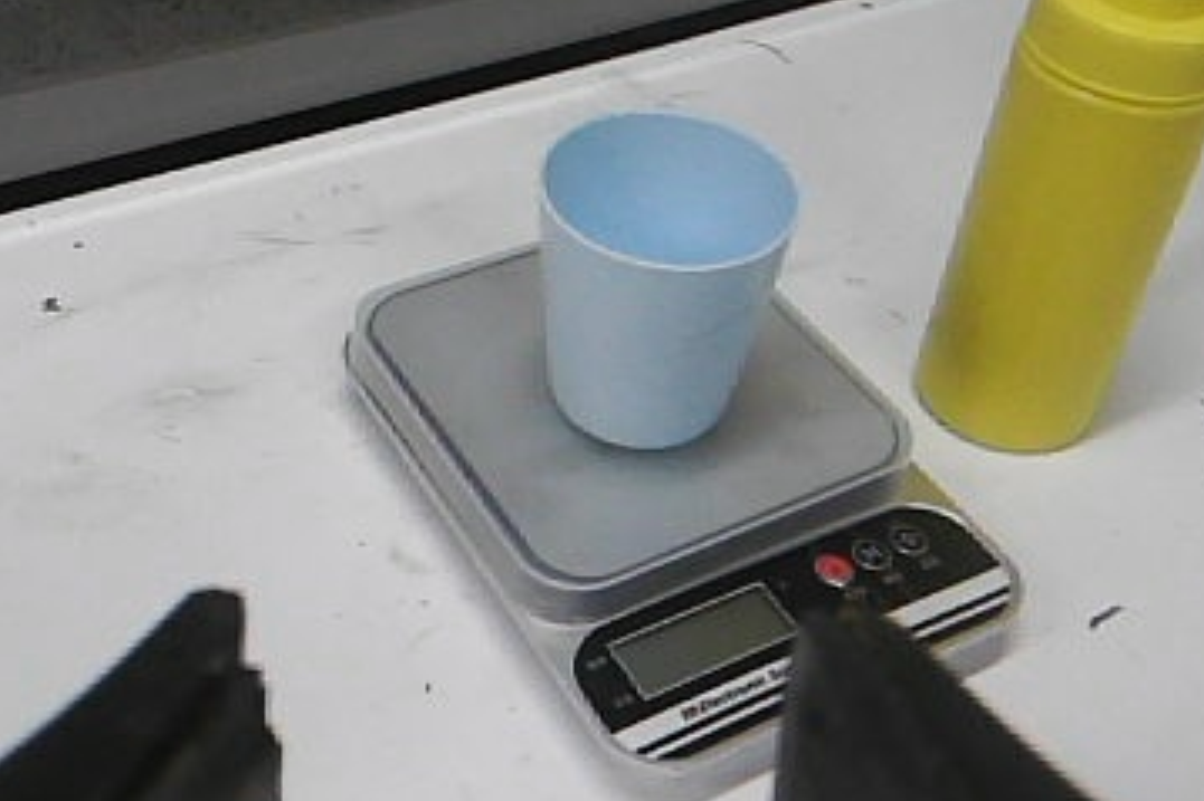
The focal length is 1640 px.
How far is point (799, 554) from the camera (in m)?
0.50
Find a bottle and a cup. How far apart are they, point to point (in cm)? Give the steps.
Bottle: at (1128, 51), depth: about 46.8 cm
Cup: at (665, 209), depth: about 50.9 cm
Offset in the image plane: about 13.5 cm
Depth offset = 50.9 - 46.8 = 4.1 cm
Distance = sqrt(offset in the image plane^2 + depth offset^2) = sqrt(13.5^2 + 4.1^2) = 14.1 cm
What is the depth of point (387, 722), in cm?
46.7
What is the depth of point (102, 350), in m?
0.58
